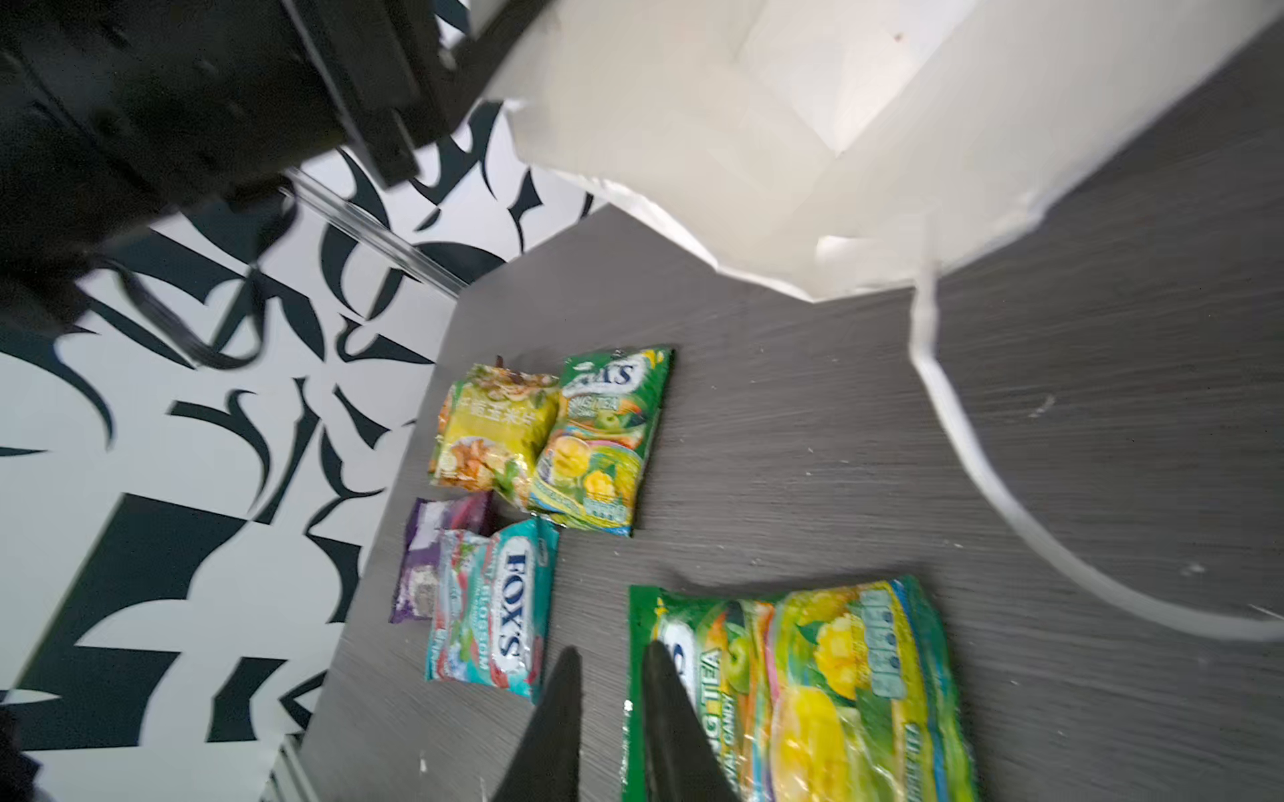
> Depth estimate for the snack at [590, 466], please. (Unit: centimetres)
35.8 centimetres
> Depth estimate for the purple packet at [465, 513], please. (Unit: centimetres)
48.2 centimetres
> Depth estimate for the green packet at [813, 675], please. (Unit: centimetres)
20.3 centimetres
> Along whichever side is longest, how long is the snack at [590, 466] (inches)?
5.8 inches
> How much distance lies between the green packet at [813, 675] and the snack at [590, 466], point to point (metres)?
0.202 metres
